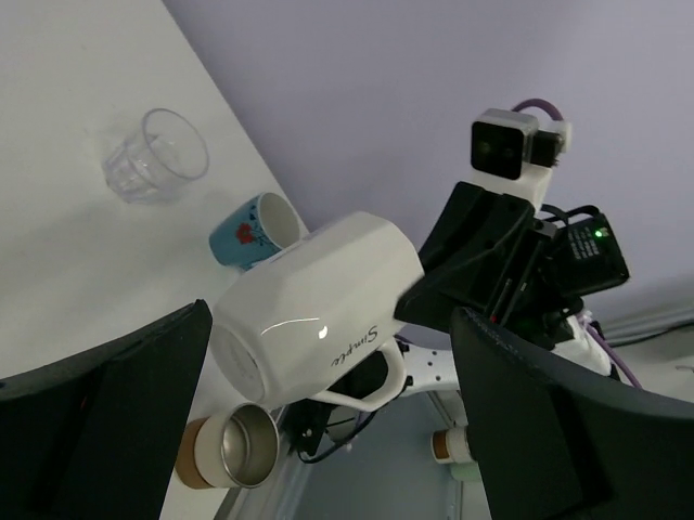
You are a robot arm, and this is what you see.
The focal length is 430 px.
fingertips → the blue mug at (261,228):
37.4 centimetres.
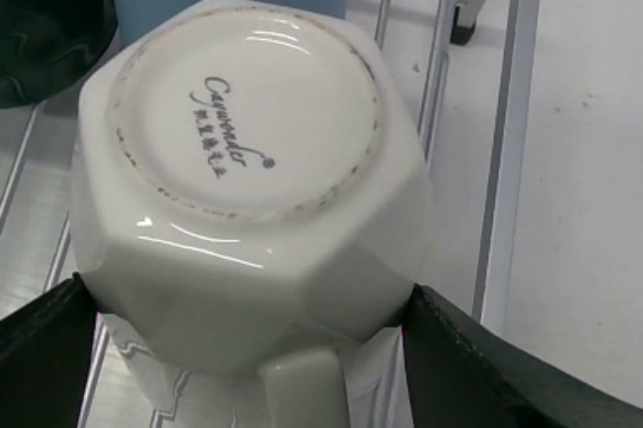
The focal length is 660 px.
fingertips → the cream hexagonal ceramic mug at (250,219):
4.3 centimetres.
